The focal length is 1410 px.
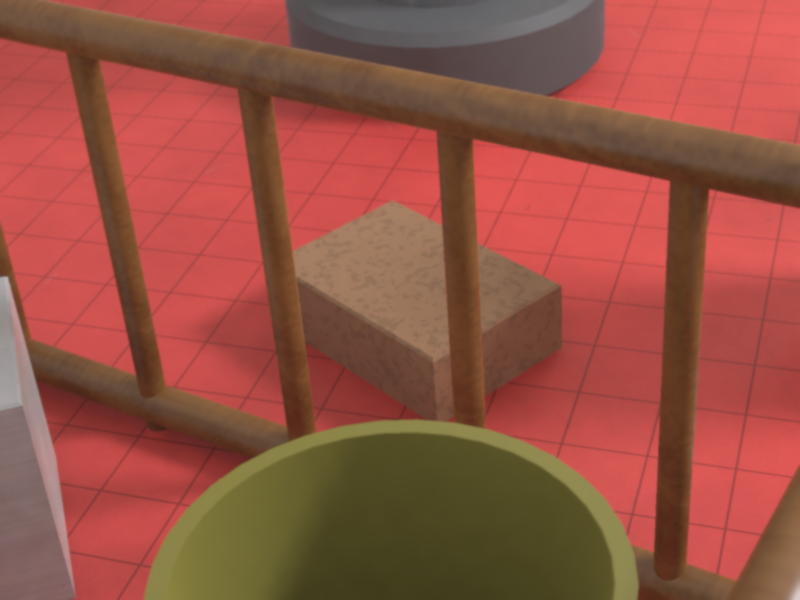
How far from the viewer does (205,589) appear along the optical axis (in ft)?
0.662

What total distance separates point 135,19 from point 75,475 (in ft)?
0.416

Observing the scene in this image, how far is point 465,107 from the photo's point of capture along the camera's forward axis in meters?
0.272

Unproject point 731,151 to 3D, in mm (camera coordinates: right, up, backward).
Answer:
(58, 26, -248)

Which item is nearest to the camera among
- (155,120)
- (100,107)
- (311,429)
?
(100,107)

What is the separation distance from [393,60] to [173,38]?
218mm

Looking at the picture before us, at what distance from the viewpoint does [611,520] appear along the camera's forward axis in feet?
0.634

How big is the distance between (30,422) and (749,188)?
0.543 ft

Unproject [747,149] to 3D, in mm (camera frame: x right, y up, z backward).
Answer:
(61, 26, -247)

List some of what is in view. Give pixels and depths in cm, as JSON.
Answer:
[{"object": "box", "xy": [402, 308], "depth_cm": 38.7}]

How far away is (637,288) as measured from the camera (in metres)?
0.428

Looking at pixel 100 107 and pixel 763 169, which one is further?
pixel 100 107

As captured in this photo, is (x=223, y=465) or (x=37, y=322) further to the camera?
(x=37, y=322)

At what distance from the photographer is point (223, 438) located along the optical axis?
1.210 feet

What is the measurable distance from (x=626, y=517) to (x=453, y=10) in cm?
24.5

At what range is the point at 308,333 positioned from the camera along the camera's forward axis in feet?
1.351

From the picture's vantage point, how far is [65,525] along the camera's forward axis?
14.03 inches

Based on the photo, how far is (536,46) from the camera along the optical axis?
1.703ft
